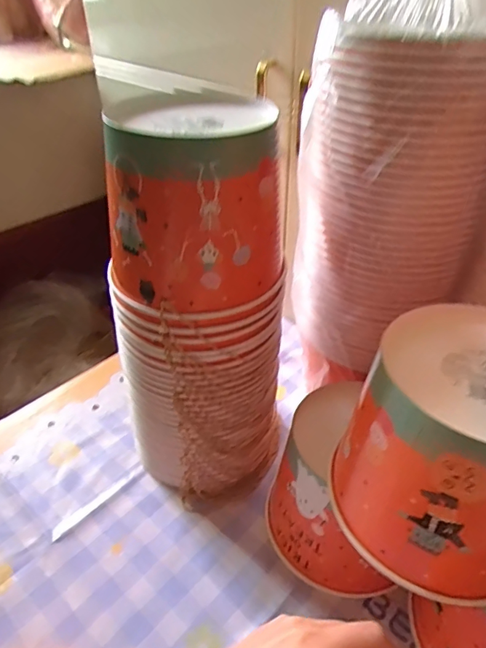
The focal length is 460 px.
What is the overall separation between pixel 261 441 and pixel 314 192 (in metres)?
0.265

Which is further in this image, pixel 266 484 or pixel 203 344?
pixel 266 484

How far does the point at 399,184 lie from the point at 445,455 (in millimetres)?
203

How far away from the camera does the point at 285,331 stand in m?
0.718

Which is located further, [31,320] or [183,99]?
[31,320]

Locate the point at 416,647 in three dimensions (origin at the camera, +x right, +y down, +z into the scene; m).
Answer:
(0.149, 0.279, 0.399)

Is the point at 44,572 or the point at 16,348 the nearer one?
the point at 44,572

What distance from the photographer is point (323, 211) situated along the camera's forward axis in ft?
1.369

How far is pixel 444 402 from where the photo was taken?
0.872 ft

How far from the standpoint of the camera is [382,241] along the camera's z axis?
0.387 metres

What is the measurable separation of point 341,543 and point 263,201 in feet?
0.958

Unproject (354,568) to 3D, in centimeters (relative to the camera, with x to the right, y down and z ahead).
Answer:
(9.8, 21.7, 40.9)

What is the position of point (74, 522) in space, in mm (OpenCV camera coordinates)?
(-173, 204, 476)

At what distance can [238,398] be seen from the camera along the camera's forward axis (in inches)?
17.19

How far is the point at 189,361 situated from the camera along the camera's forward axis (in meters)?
0.391

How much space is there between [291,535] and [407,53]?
400mm

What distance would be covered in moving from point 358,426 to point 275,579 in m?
0.210

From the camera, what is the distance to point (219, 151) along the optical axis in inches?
12.25

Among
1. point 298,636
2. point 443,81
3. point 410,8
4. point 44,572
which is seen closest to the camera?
point 298,636

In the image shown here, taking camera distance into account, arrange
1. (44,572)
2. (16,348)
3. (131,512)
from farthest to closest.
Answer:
1. (16,348)
2. (131,512)
3. (44,572)

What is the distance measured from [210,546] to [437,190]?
1.265 ft

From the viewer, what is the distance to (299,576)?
43.9cm

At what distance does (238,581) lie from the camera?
0.435 metres
